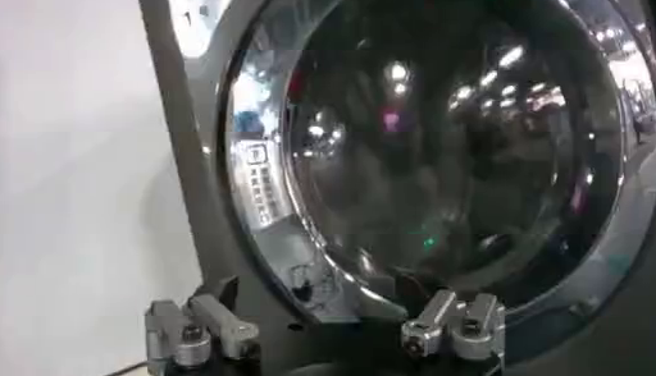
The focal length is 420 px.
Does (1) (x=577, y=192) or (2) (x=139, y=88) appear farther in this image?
(2) (x=139, y=88)

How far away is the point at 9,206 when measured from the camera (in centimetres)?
128.2

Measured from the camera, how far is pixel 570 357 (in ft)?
1.79

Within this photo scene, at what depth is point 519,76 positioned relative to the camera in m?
0.54

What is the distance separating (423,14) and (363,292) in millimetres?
339

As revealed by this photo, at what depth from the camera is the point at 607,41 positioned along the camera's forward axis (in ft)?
1.67

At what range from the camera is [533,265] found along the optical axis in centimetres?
53.4

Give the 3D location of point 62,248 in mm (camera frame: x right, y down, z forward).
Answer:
(-850, 195, 1289)

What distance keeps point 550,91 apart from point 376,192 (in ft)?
0.81

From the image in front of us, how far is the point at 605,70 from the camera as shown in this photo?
510 mm

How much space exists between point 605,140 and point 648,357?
27.8cm

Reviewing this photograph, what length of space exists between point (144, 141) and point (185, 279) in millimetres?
460

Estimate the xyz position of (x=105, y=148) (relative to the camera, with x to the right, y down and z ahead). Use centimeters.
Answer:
(-71.3, -12.5, 130.2)

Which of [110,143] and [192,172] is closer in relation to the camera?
[192,172]

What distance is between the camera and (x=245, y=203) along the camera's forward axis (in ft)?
1.57

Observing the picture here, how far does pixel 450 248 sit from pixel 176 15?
1.496 ft

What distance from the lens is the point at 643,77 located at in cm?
51.3

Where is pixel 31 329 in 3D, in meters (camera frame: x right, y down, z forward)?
(-0.946, 0.452, 1.279)

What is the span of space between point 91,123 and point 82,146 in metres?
0.08

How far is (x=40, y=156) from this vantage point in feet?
4.23

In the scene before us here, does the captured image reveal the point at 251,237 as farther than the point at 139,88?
No
